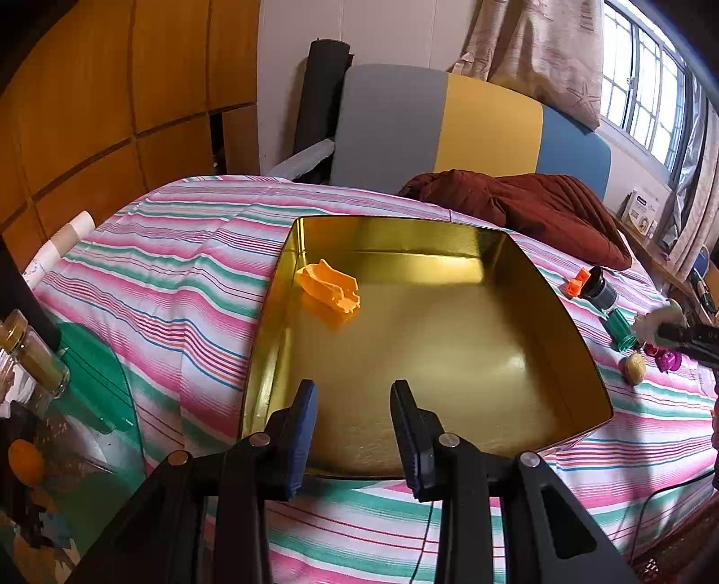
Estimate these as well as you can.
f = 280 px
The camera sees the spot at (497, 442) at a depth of 7.2 inches.
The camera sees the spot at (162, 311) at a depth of 10.2 inches.
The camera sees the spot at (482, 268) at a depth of 13.5 inches.
